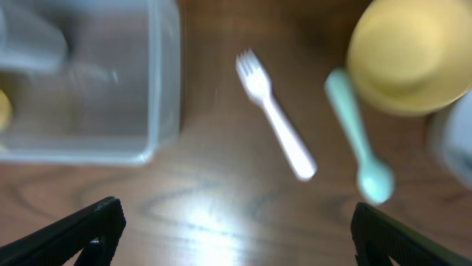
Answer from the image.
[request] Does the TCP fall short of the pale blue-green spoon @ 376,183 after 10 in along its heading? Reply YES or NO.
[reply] NO
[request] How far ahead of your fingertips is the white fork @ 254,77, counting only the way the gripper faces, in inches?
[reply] 8.3 in
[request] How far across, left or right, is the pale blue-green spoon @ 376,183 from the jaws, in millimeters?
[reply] 160 mm right
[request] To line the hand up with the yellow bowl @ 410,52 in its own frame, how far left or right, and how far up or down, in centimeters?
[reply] 19.4 cm right; 4.3 cm up
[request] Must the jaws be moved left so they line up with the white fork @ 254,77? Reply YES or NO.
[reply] NO
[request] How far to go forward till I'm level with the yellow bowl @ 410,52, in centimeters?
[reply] 20.5 cm
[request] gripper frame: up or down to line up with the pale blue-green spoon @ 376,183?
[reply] down
